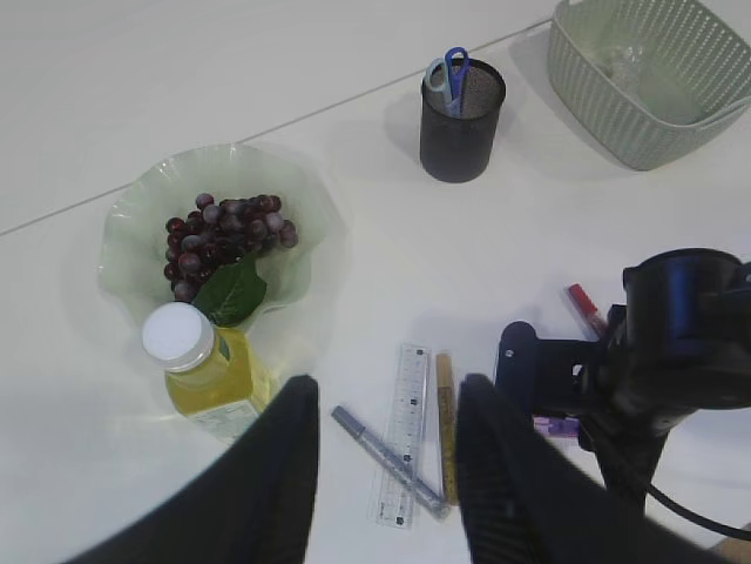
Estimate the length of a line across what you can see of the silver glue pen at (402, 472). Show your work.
Physical size ~ 13.0 cm
Opposite edges: (334, 407), (445, 514)
Apparent size = sqrt((445 - 334)**2 + (514 - 407)**2) = 154 px
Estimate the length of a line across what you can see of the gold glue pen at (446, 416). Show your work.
Physical size ~ 13.1 cm
Opposite edges: (443, 352), (451, 504)
Apparent size = sqrt((451 - 443)**2 + (504 - 352)**2) = 152 px
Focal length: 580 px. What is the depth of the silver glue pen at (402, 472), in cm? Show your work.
Depth = focal length * physical size / apparent size = 580 * 13.0 / 154 = 49.0 cm
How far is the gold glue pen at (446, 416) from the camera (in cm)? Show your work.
Depth = focal length * physical size / apparent size = 580 * 13.1 / 152 = 50.0 cm
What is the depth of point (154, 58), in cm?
75.1
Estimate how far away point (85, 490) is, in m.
0.511
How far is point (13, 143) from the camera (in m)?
0.696
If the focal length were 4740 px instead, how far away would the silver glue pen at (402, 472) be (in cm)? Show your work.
Depth = focal length * physical size / apparent size = 4740 * 13.0 / 154 = 400.1 cm
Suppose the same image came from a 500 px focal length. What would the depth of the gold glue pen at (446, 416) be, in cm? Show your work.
Depth = focal length * physical size / apparent size = 500 * 13.1 / 152 = 43.1 cm
